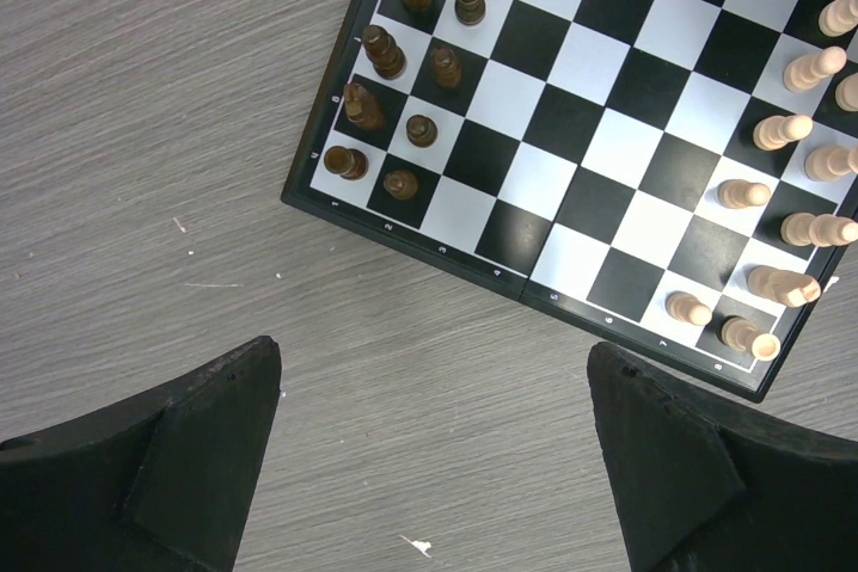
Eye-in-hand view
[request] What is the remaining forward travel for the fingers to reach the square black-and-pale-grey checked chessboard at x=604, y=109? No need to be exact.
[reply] 155 mm
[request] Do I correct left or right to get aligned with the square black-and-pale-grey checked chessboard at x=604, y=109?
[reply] right
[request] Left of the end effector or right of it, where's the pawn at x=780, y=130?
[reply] right
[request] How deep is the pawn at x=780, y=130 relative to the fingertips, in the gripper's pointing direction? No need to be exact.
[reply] 124 mm
